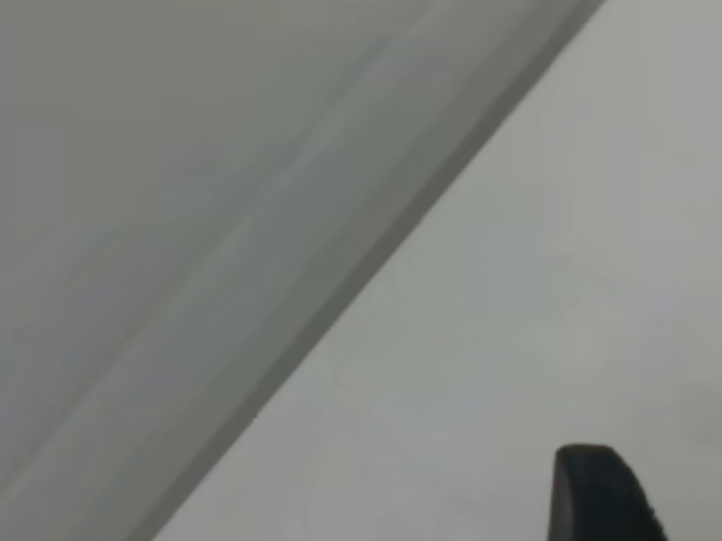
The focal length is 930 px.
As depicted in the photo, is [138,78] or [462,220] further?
[462,220]

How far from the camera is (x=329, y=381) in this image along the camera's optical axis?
496mm

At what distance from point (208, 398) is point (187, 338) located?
49mm

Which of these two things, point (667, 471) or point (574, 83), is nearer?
point (667, 471)

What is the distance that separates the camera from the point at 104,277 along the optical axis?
1.495 feet

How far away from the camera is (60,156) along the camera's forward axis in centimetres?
40.4

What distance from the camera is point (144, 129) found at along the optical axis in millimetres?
435

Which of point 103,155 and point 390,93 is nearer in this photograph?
point 103,155

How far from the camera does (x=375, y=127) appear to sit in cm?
58.1

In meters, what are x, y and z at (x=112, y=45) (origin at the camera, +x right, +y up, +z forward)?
(-0.104, 0.094, 0.399)

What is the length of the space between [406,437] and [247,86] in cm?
19.4

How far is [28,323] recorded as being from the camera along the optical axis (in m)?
0.431

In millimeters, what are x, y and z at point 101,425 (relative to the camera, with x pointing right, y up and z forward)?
(-138, -83, 499)

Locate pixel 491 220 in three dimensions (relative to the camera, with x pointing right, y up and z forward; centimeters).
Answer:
(7.5, 2.9, 53.8)

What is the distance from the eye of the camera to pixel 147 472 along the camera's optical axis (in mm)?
514

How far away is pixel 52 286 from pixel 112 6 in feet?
0.423

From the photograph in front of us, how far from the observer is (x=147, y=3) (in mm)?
405

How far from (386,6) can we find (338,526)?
0.945ft

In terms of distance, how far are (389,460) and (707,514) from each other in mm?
148

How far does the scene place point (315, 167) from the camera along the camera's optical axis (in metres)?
0.552

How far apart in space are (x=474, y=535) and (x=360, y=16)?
0.284 m
